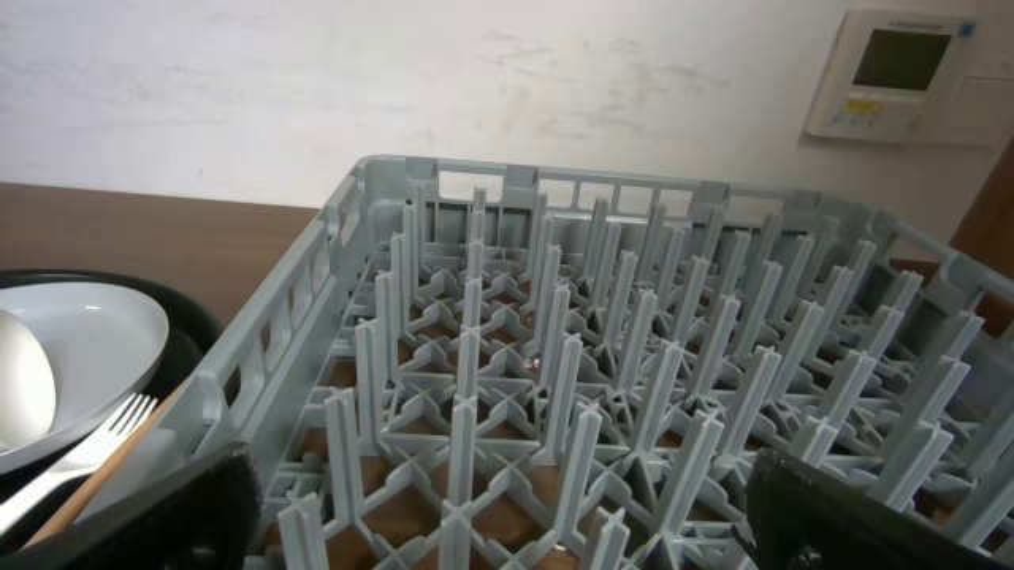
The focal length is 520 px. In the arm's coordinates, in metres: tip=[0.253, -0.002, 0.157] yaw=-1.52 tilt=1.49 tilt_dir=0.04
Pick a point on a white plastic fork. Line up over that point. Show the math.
White plastic fork: at (89, 453)
Spot straight below the gripper: below the picture
Gap right in the picture ~ -0.214 m
Gap up in the picture ~ 0.130 m
Picture right, in the arm's axes = (cos(yaw), sin(yaw)) = (cos(-1.52), sin(-1.52)) = (0.051, -0.999)
Picture up, in the arm's axes = (-sin(yaw), cos(yaw)) = (0.999, 0.051)
Move = gap right * picture right + gap up * picture up = -0.214 * (0.051, -0.999) + 0.130 * (0.999, 0.051) = (0.119, 0.220) m
Goal = tip + move = (0.253, -0.002) + (0.119, 0.220) = (0.372, 0.218) m
Length of the move = sqrt(0.119**2 + 0.220**2) = 0.250 m
Lined up before the move (within 0.02 m)? 0.250 >= 0.02, so no
